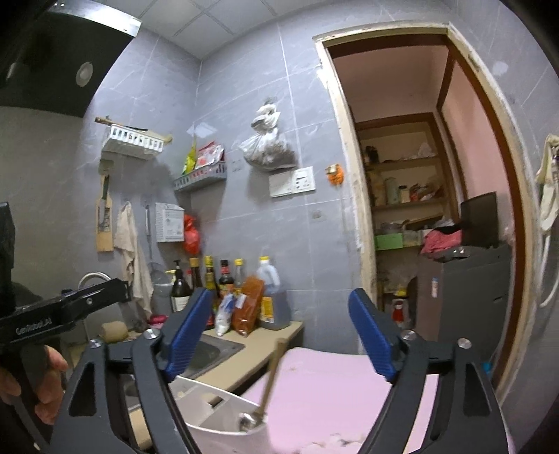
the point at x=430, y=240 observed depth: 136.5 centimeters
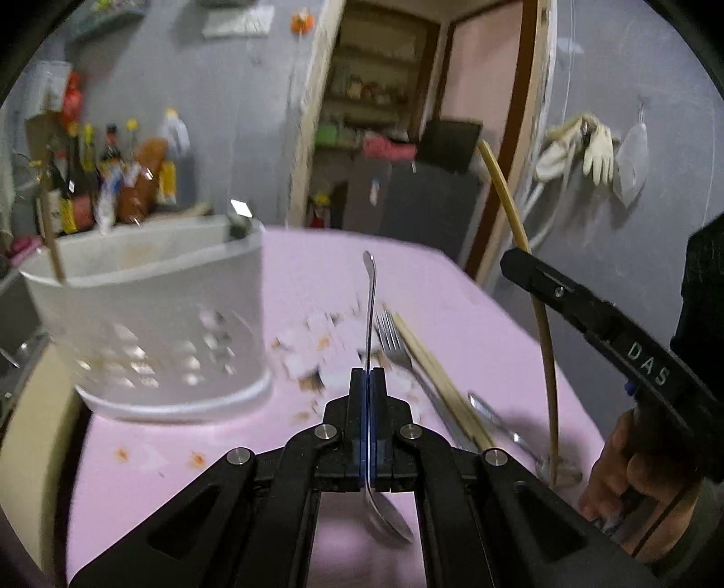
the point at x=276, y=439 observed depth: 17.1 centimeters
